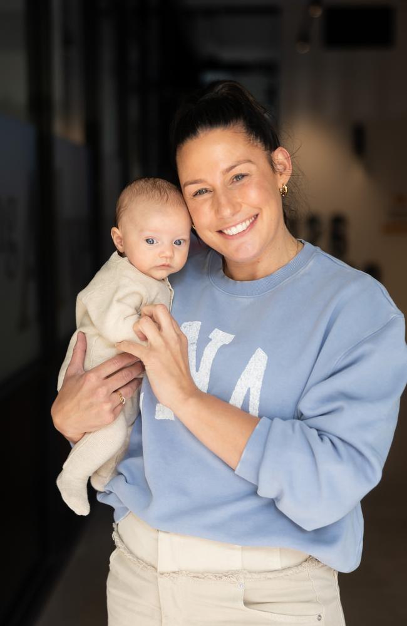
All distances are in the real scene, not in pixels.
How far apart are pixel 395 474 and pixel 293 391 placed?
3.30 m

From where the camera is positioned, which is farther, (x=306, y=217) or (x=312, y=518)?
(x=306, y=217)

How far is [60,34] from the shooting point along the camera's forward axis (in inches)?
134

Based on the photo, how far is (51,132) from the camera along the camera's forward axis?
3102 millimetres

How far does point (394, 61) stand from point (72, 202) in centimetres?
570

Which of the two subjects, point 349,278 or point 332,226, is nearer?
point 349,278

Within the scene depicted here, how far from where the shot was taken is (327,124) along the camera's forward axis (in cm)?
809

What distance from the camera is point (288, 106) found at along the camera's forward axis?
8.09 metres

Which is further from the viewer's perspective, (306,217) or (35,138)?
(306,217)

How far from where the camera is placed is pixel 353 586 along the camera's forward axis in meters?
3.17

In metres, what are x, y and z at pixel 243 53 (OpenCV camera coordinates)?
(0.44, -2.90, 7.92)

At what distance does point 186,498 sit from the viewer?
1.36m

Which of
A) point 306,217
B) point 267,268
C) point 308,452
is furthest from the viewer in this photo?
point 306,217

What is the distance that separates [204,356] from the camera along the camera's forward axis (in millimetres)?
1431

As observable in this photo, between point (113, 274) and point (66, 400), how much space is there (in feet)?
0.95

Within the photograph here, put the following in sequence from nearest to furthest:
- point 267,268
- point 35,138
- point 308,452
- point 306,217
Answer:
point 308,452
point 267,268
point 35,138
point 306,217

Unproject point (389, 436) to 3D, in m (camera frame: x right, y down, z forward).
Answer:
(0.34, 0.23, 1.29)

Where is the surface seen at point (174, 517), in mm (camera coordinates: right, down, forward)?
(-56, 393, 1362)

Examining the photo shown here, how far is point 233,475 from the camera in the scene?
1.34 meters

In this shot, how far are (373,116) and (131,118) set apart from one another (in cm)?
369

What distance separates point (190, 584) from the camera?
1.36 m

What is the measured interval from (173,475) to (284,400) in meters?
0.26

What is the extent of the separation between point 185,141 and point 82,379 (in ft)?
1.77
